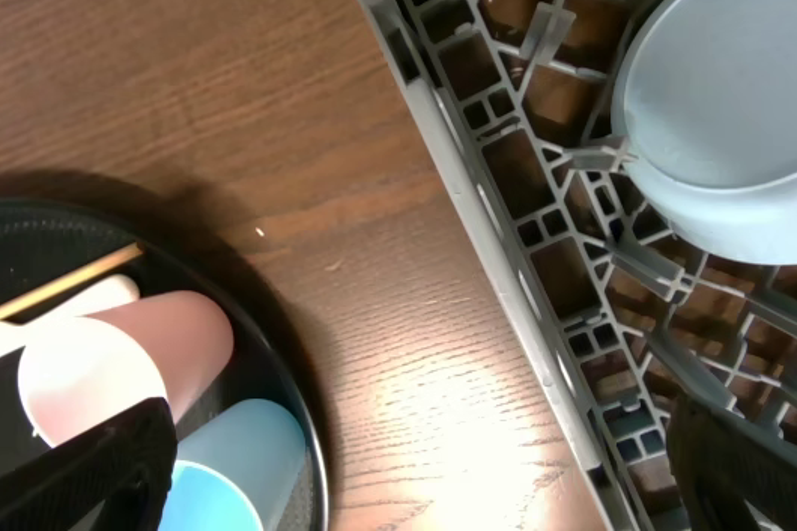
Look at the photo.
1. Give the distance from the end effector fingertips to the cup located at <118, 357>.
The gap is 20.0cm.
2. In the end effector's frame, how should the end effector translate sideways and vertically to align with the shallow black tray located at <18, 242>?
Move the gripper 25.8cm to the left and 4.8cm down.
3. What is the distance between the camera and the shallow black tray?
It's roughly 30.9cm from the lens.
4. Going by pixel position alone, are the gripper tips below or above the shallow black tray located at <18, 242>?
In the shot, the gripper tips are below the shallow black tray located at <18, 242>.
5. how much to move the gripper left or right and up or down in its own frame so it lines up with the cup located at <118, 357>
The sideways and vertical offset from the gripper's axis to the cup located at <118, 357> is 14.5cm to the left and 6.9cm down.
